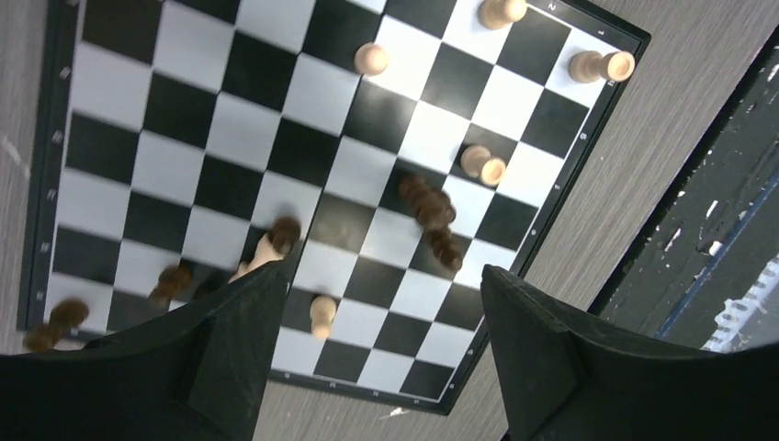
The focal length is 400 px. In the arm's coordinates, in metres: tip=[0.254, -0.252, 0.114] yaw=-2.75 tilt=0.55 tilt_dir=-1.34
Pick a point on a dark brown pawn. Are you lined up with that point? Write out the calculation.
Dark brown pawn: pixel (69, 316)
Where the gripper would land: (368, 205)
Error right in the image ≈ -0.168 m
Error up in the image ≈ -0.056 m
Image right, in the arm's axes = (cos(yaw), sin(yaw)) = (cos(-2.75), sin(-2.75)) = (-0.924, -0.382)
Image up, in the arm's axes = (-sin(yaw), cos(yaw)) = (0.382, -0.924)
Move = error right × image right + error up × image up = -0.168 × (-0.924, -0.382) + (-0.056) × (0.382, -0.924) = (0.134, 0.116) m
Goal = tip + move = (0.254, -0.252) + (0.134, 0.116) = (0.388, -0.136) m
Distance to move = √(0.134² + 0.116²) = 0.177 m
Lined up (within 0.02 m)? 0.177 ≥ 0.02, so no
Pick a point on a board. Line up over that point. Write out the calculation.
Board: pixel (218, 126)
Where the gripper would land: (368, 205)
Error right in the image ≈ -0.076 m
Error up in the image ≈ 0.046 m
Image right, in the arm's axes = (cos(yaw), sin(yaw)) = (cos(-2.75), sin(-2.75)) = (-0.924, -0.382)
Image up, in the arm's axes = (-sin(yaw), cos(yaw)) = (0.382, -0.924)
Move = error right × image right + error up × image up = -0.076 × (-0.924, -0.382) + 0.046 × (0.382, -0.924) = (0.088, -0.013) m
Goal = tip + move = (0.254, -0.252) + (0.088, -0.013) = (0.342, -0.265) m
Distance to move = √(0.088² + (-0.013)²) = 0.089 m
Already lined up (within 0.02 m)? 0.089 ≥ 0.02, so no
